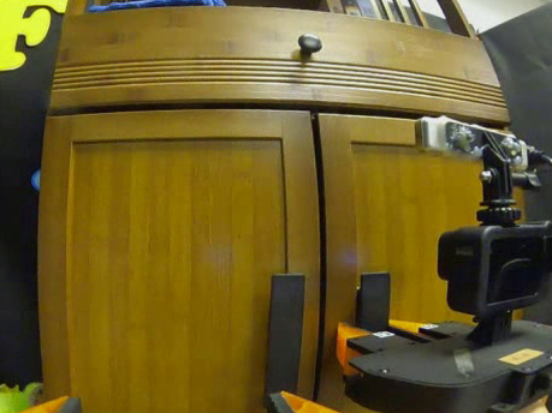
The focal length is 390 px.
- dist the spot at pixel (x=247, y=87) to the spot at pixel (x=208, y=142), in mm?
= 81
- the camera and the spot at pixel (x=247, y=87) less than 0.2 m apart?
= no
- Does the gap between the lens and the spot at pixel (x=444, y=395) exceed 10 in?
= no
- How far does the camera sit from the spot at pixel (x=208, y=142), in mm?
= 371
